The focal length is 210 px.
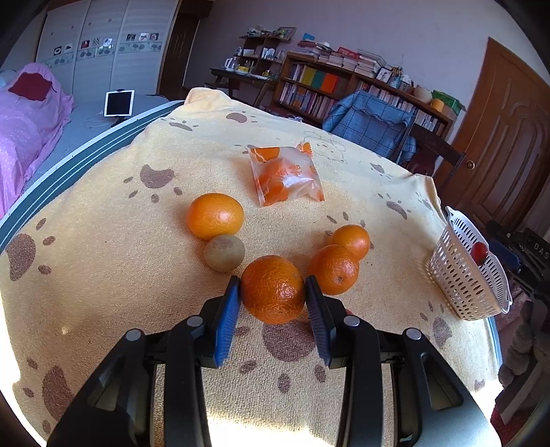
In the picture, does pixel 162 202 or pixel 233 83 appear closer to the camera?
pixel 162 202

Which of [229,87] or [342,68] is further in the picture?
[229,87]

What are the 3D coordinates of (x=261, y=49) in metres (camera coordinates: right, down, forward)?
(-0.144, -2.158, 1.896)

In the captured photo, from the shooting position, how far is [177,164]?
22.4 centimetres

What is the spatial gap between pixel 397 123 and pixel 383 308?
4.189ft

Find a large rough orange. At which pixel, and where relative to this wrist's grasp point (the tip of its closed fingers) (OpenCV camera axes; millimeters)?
(273, 299), offset (0, 2, -26)

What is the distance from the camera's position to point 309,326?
14.2 centimetres

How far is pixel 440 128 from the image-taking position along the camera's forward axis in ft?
3.14

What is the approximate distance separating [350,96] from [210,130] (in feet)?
4.26

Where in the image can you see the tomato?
[478,252]

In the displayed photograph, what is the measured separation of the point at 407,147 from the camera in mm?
1046

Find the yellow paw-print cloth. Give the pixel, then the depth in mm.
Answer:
(102, 275), 113 mm

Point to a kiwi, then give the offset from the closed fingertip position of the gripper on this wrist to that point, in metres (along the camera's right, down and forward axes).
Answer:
(223, 253), offset (-0.033, -0.017, 0.010)

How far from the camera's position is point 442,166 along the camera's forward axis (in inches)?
45.09

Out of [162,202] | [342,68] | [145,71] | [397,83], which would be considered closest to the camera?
[162,202]

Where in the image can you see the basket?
[461, 285]

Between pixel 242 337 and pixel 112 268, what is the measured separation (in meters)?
0.11

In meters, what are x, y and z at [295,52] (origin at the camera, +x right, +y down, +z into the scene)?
(0.211, -1.693, 1.522)

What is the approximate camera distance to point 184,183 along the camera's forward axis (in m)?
0.21

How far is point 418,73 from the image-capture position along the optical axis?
3.133ft

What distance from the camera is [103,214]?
0.478 feet

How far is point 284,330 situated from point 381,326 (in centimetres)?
9.3
